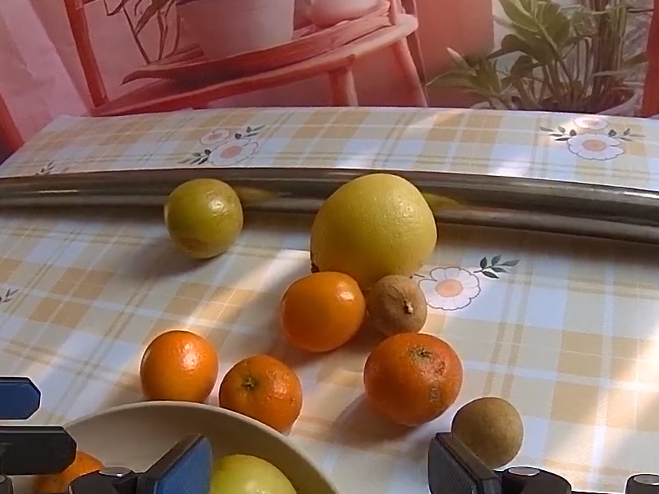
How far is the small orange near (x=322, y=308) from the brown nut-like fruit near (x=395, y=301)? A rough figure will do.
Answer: 3 centimeters
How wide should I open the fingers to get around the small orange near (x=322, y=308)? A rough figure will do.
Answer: 4 centimeters
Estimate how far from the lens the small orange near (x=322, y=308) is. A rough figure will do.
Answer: 25 centimeters
